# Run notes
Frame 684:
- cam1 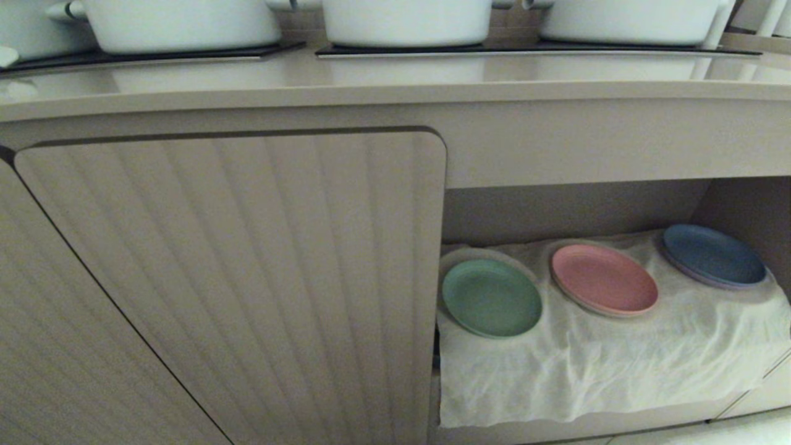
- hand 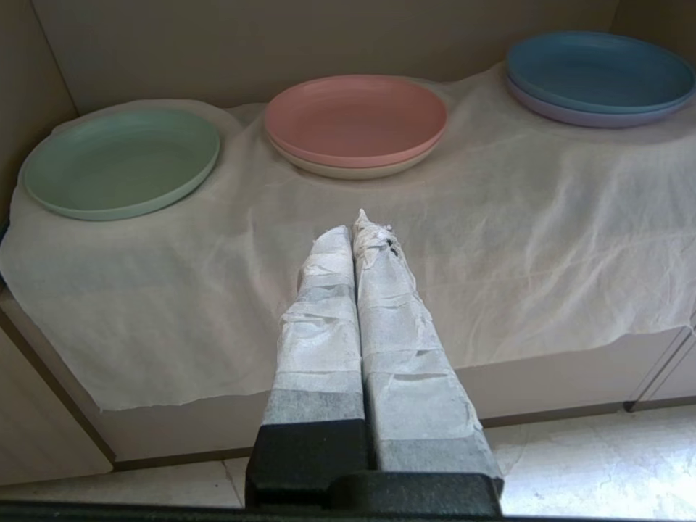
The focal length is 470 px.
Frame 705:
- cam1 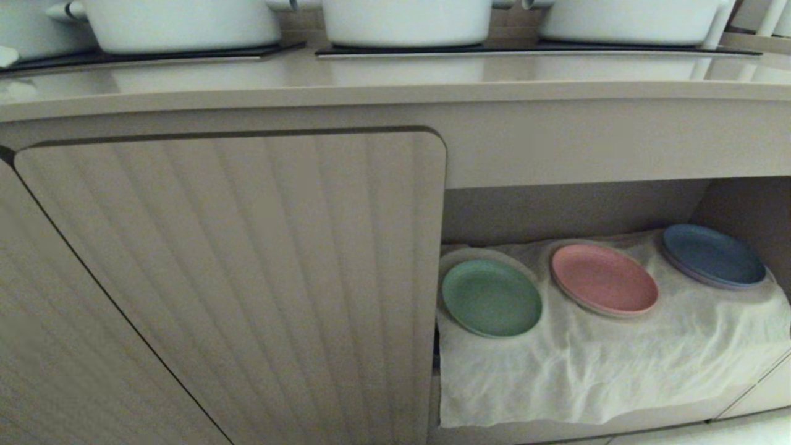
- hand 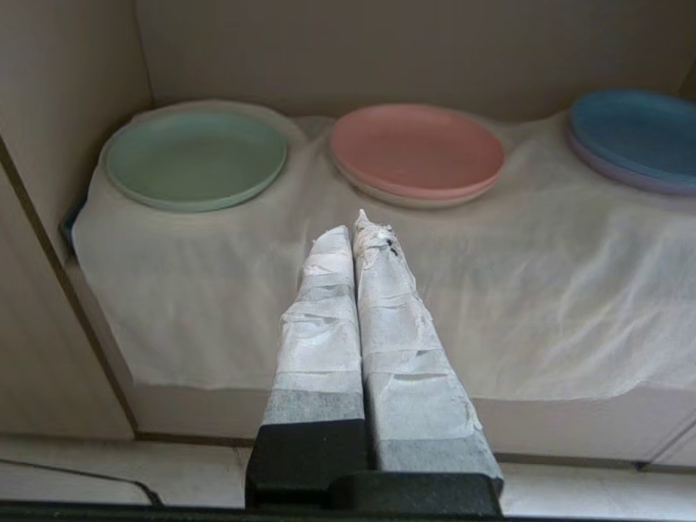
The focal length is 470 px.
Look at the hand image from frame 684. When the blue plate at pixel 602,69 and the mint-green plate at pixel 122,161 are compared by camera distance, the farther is the blue plate.
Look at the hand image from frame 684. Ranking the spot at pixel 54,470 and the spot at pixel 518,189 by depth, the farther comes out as the spot at pixel 54,470.
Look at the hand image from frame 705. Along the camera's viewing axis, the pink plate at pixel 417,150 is 54.9 cm out.
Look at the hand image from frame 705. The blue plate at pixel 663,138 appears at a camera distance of 57.3 cm.
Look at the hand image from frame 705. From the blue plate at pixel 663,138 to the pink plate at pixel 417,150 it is 29.5 cm.
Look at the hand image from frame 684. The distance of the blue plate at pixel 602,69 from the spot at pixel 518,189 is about 23.5 cm.
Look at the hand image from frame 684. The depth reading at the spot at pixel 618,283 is 51.1 cm.
